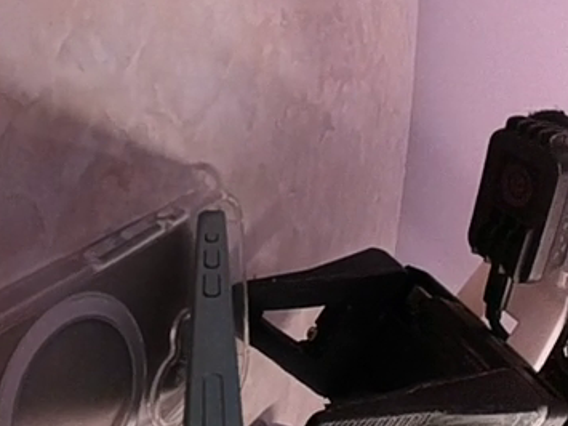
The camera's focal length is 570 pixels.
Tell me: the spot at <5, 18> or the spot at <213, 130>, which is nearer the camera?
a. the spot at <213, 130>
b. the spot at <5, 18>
b
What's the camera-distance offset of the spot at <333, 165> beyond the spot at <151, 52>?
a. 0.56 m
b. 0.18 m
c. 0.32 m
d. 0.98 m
b
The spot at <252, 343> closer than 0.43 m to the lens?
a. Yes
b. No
a
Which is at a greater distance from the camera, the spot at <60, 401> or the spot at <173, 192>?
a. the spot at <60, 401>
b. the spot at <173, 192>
b
